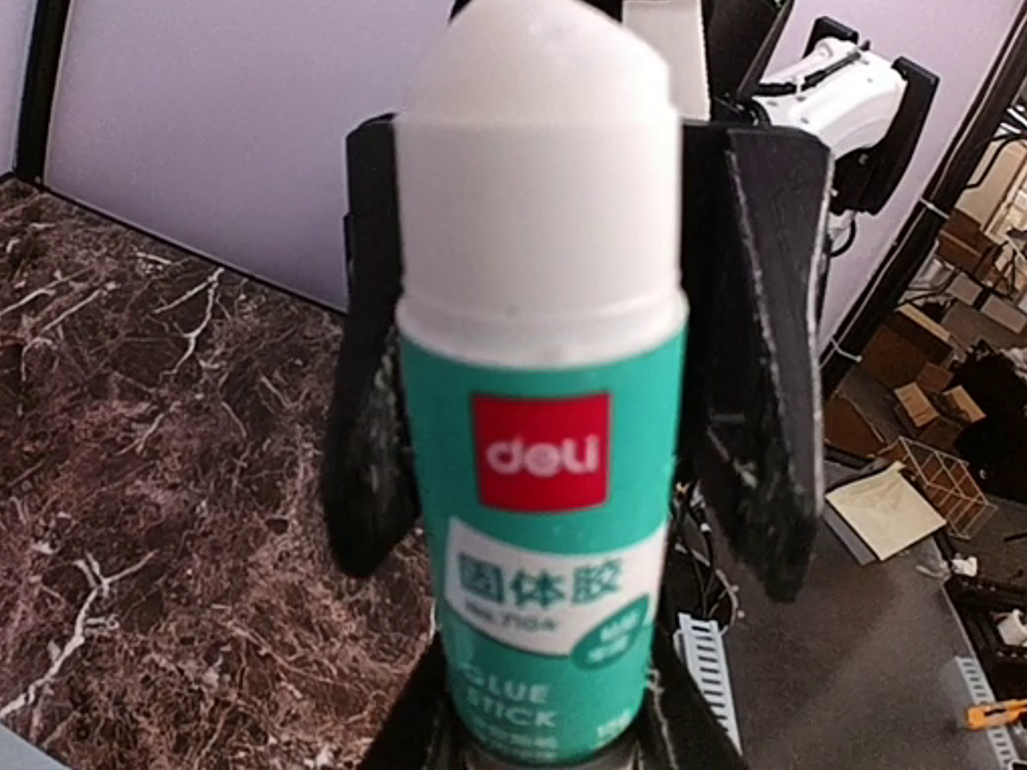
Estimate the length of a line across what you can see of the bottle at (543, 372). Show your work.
Actual size ≈ 2.0 cm
Endpoints: (405, 374), (680, 371)
Apparent size = sqrt((680 - 405)^2 + (374 - 371)^2) = 275 px
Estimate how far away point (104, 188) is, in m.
0.728
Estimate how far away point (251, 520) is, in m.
0.446
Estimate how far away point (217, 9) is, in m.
0.636
